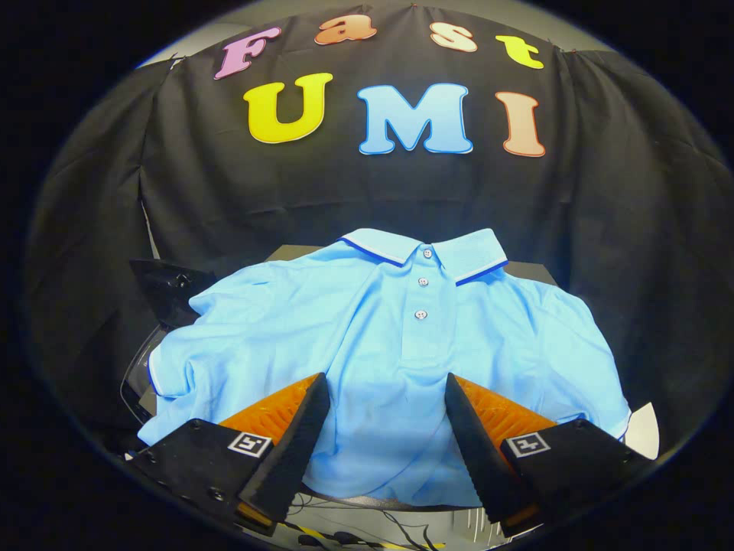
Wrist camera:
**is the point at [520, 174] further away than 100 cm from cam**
Nope.

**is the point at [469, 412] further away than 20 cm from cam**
Nope.

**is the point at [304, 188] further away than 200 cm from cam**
Nope.

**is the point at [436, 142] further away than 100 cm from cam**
Nope.

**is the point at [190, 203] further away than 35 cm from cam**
Yep.

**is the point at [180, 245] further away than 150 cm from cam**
Nope.

